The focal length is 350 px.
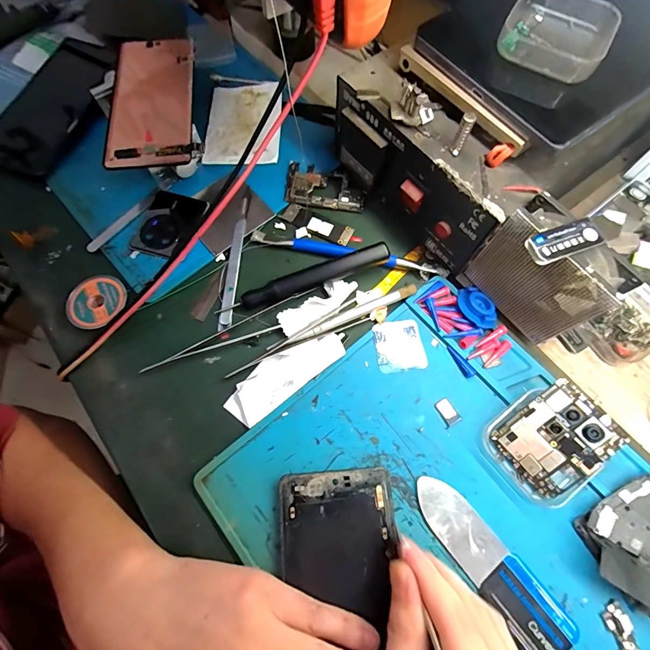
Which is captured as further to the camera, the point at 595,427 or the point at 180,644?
the point at 595,427

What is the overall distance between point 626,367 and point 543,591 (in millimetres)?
175

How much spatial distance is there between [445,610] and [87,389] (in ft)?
0.88

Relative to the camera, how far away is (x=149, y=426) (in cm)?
25.6

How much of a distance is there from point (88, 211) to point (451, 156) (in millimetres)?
306

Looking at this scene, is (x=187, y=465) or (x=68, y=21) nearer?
(x=187, y=465)

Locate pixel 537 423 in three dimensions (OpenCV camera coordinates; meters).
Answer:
(0.145, 0.067, 0.241)

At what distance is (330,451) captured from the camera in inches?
9.83

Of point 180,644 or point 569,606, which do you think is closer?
point 180,644

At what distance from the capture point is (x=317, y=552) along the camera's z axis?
0.726 ft

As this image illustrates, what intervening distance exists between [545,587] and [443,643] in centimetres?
10.3

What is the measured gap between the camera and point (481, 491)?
0.24 metres

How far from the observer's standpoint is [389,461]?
0.25 metres

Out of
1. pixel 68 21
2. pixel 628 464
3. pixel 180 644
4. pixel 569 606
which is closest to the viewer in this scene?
pixel 180 644

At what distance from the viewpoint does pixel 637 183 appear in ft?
1.06

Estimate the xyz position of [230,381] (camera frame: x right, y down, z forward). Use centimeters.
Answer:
(-7.1, 4.3, 26.7)

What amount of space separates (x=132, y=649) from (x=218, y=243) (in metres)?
0.27

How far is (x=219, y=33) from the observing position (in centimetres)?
39.2

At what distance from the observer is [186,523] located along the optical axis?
0.766 feet

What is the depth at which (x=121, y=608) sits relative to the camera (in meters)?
0.19

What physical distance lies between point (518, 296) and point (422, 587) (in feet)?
0.65

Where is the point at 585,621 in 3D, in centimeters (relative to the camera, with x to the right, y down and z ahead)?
(15.9, 18.1, 21.5)

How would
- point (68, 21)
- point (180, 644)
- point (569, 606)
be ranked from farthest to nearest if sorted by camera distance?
point (68, 21) → point (569, 606) → point (180, 644)
